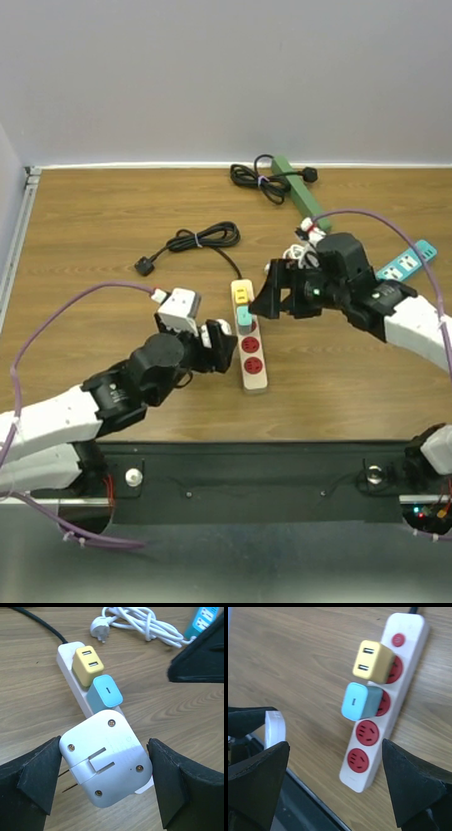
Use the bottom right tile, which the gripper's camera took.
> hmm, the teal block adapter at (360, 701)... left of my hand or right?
Right, that's it.
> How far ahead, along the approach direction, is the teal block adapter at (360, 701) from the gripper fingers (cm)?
Approximately 6.8 centimetres.
